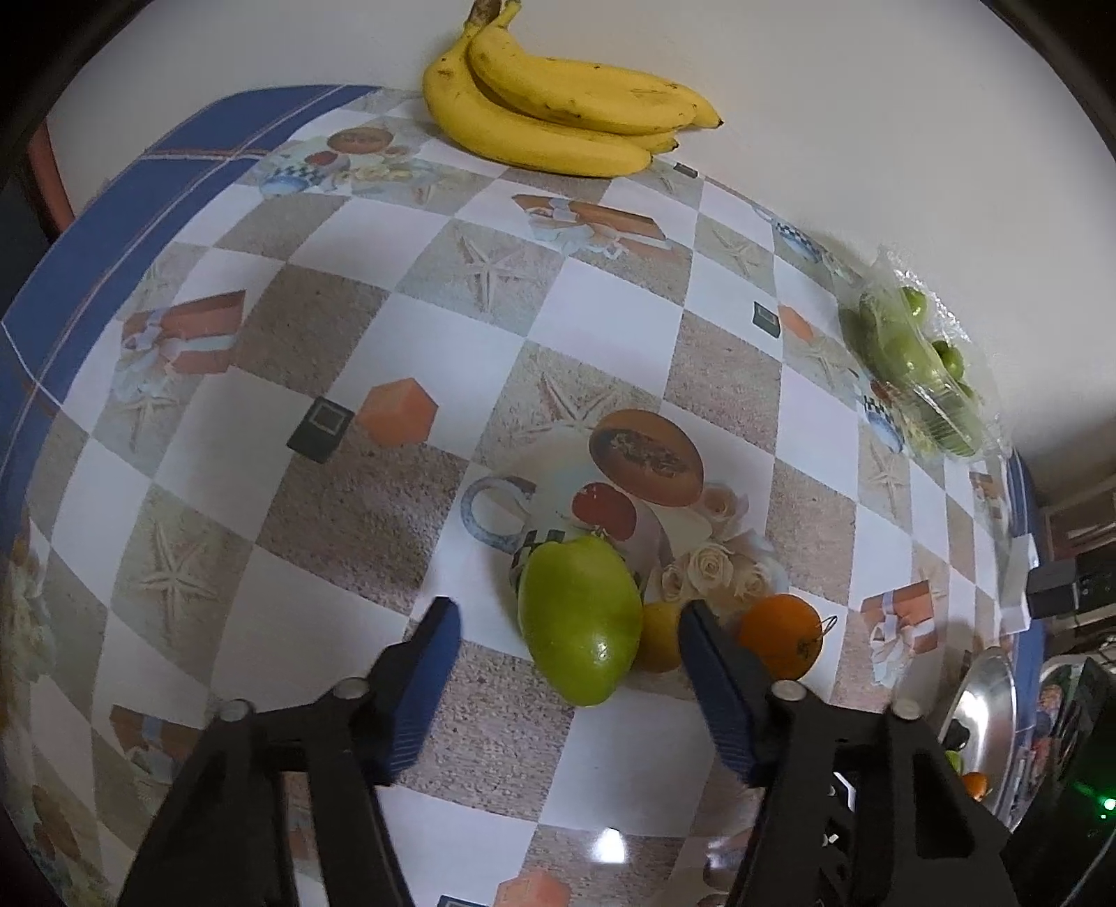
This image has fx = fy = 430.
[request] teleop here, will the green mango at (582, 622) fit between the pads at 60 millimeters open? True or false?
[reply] true
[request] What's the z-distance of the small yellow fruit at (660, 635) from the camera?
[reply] 136 millimeters
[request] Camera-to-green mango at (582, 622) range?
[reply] 117 millimeters
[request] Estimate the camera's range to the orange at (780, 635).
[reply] 138 millimeters
